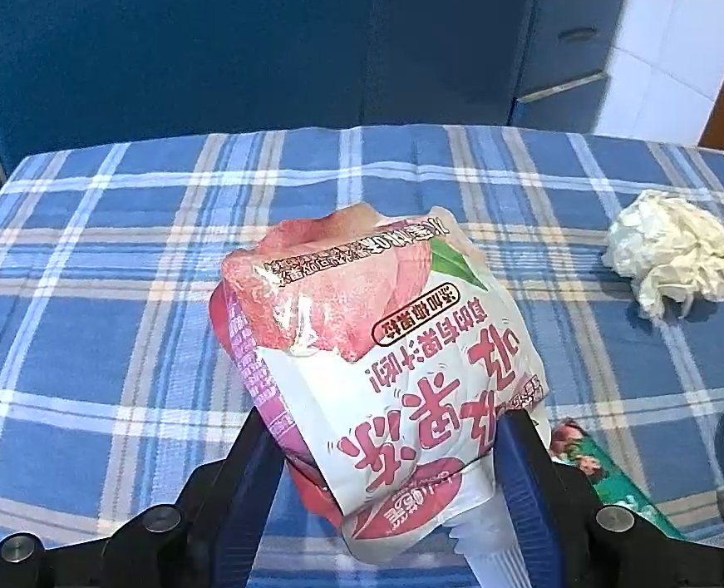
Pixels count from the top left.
From the viewpoint of this photo, the point at [410, 432] is 10.2cm away.
In camera coordinates, the point at [273, 395] has a depth of 9.9cm.
As far as I can tell, the point at [92, 518] is 15.5cm from the camera.
